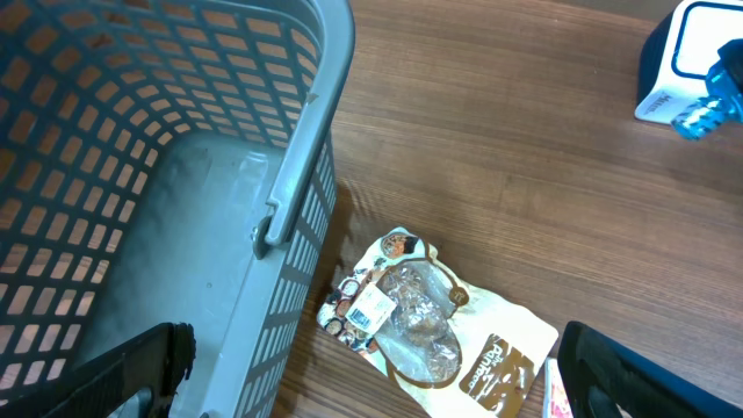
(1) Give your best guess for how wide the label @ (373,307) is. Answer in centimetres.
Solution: 3.8 centimetres
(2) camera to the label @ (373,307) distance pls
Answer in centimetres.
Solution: 41.9 centimetres
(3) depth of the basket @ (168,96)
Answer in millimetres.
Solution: 414 millimetres
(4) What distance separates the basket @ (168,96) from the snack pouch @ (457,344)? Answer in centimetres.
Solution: 41.5 centimetres
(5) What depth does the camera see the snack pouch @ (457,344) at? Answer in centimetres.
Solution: 40.1 centimetres
